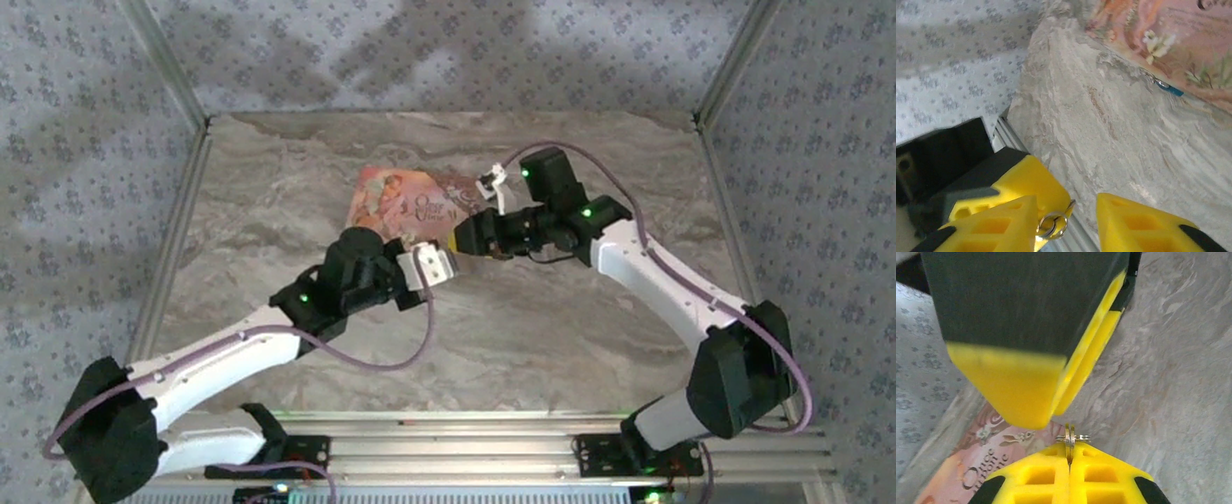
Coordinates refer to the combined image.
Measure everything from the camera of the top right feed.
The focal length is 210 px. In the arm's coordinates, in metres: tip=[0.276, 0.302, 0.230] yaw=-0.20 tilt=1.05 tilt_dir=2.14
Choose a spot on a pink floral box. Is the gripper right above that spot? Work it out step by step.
Pink floral box: pixel (1179, 47)
Spot straight below the gripper: (1215, 184)
Offset right in the image ≈ 0.017 m, ignoring height (the point only appears left of the landing spot because of the viewpoint)
Offset up in the image ≈ 0.124 m
Image right, in the arm's axes = (cos(yaw), sin(yaw)) = (cos(-0.20), sin(-0.20)) = (0.980, -0.199)
Image up, in the arm's axes = (-sin(yaw), cos(yaw)) = (0.199, 0.980)
Move = offset right * image right + offset up * image up = 0.017 * (0.980, -0.199) + 0.124 * (0.199, 0.980) = (0.041, 0.118) m
Goal = tip + move = (0.276, 0.302) + (0.041, 0.118) = (0.317, 0.420) m
Length of the move = sqrt(0.041^2 + 0.118^2) = 0.125 m
Lined up (within 0.02 m)? 0.125 >= 0.02, so no
